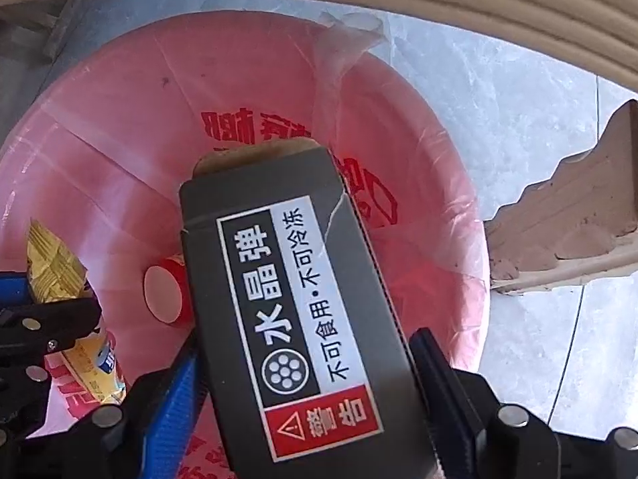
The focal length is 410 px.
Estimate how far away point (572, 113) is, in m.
0.437
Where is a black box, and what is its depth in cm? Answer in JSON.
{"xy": [309, 361], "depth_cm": 9.7}
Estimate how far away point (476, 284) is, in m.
0.143
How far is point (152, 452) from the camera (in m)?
0.070
